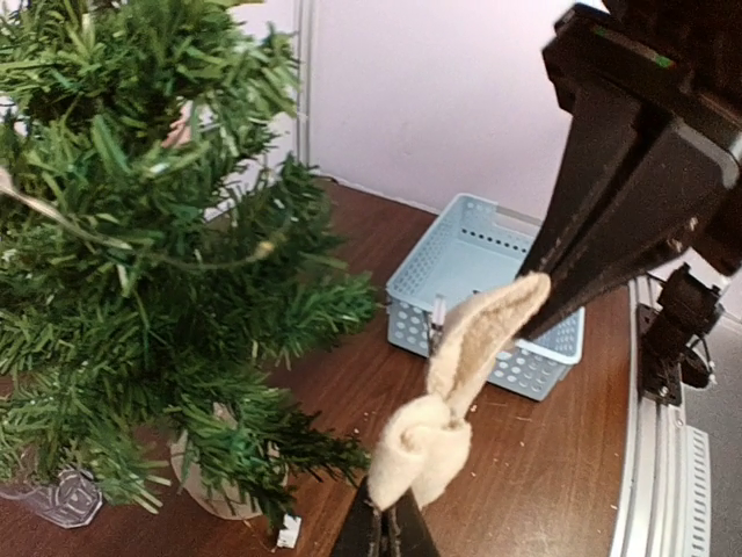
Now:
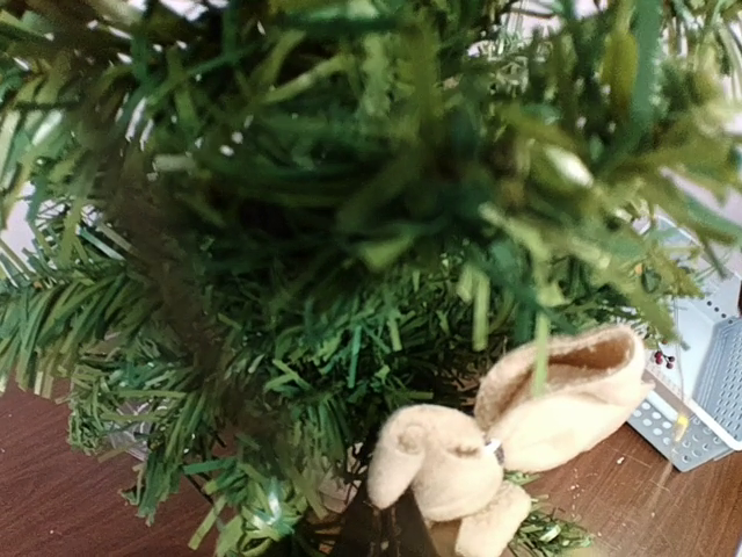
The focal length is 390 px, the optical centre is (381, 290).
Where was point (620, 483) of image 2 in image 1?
[479, 426]
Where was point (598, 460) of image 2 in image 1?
hidden
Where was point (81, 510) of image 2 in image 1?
out of view
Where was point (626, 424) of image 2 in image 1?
hidden
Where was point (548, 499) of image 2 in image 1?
hidden
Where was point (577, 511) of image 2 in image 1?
hidden
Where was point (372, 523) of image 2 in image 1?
on the gripper
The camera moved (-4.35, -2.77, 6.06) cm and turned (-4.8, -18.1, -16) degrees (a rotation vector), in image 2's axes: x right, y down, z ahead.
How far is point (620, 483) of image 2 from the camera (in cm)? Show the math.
In image 1: (479, 426)
Lens distortion: too large to triangulate
Depth ~ 27.9 cm
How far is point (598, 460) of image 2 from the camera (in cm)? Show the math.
In image 1: hidden, so can't triangulate
Depth ~ 29.6 cm
